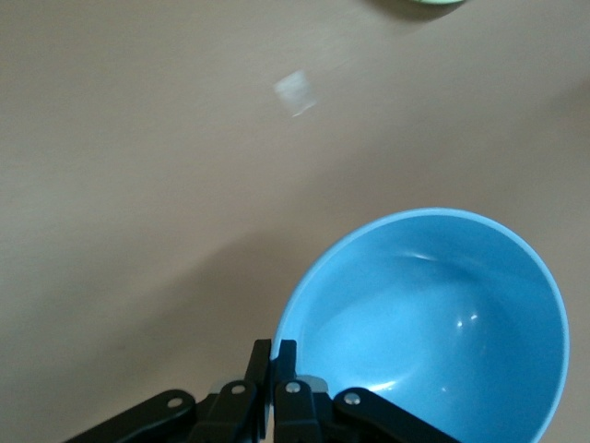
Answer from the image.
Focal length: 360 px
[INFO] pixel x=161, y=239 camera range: 28cm.
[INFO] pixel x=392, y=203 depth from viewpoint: 34cm.
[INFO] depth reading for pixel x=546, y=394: 15cm.
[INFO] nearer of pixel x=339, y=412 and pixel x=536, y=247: Pixel x=339, y=412.
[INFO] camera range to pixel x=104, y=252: 27cm.
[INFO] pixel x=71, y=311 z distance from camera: 27cm.
